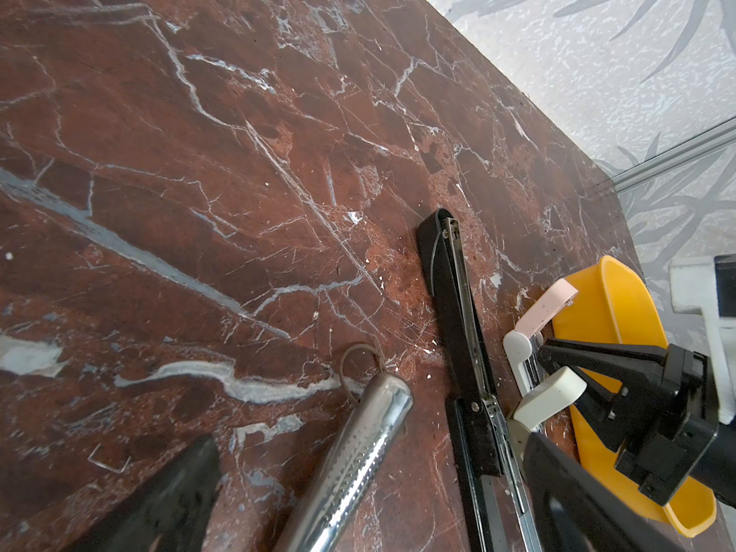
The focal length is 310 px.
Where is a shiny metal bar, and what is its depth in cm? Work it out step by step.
Position in the image: (346, 472)
Endpoints: (325, 458), (368, 483)
Apparent size = √((368 - 325)² + (483 - 458)²) = 50 px
Physical size ≈ 2.3 cm
Distance = focal length · physical size / apparent size = 310 · 2.3 / 50 = 14.3 cm
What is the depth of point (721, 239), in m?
0.623
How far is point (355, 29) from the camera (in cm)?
30.6
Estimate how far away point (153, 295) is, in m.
0.146
